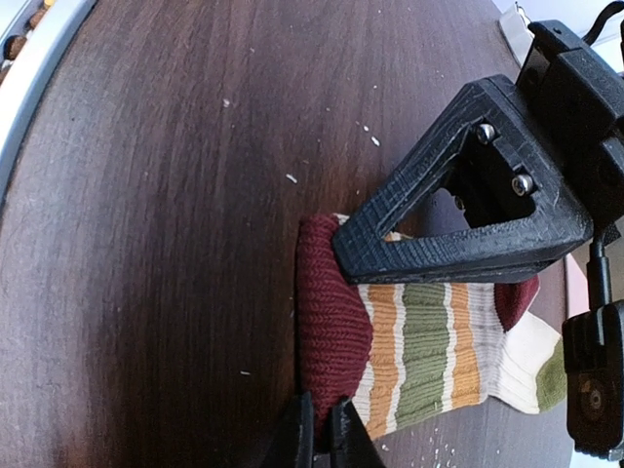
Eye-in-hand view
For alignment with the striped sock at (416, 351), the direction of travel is right.
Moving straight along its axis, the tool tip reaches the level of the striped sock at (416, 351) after 1.4in.
